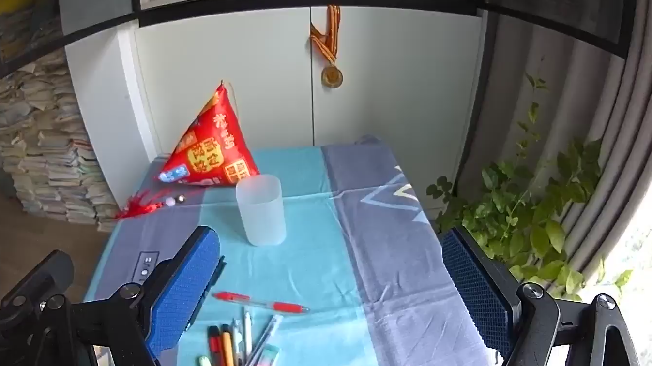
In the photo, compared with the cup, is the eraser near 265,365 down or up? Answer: Down
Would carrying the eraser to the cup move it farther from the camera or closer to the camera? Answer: Farther
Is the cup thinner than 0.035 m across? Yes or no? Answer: No
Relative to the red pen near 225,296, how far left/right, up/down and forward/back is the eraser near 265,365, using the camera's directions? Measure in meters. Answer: Right: 0.071 m; down: 0.048 m; back: 0.087 m
